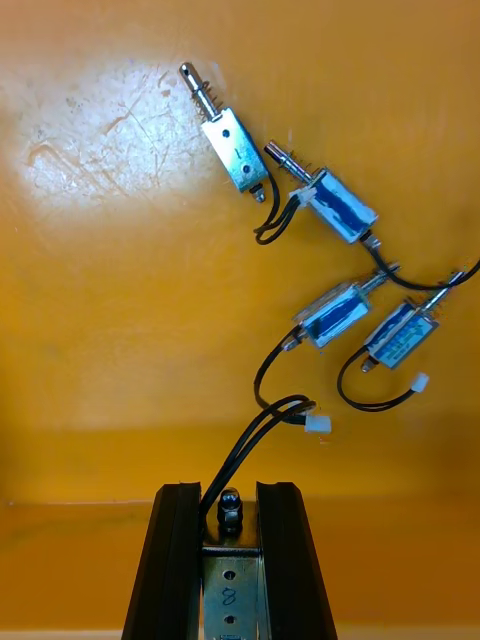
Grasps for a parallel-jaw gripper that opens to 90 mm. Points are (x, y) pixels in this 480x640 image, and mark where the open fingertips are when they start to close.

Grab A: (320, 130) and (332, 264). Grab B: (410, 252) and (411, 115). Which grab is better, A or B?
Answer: A

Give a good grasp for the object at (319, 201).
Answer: [[296, 266], [338, 144]]

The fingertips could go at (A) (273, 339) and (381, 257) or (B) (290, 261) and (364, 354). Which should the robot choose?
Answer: A

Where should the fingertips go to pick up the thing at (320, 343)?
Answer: [[309, 361], [367, 256]]

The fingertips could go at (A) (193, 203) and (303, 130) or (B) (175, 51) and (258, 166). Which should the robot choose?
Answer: A

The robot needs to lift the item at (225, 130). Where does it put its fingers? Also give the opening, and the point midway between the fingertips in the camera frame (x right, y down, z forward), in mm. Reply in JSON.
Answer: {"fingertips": [[188, 157], [267, 107]], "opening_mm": 37, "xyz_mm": [-1, -72, 158]}

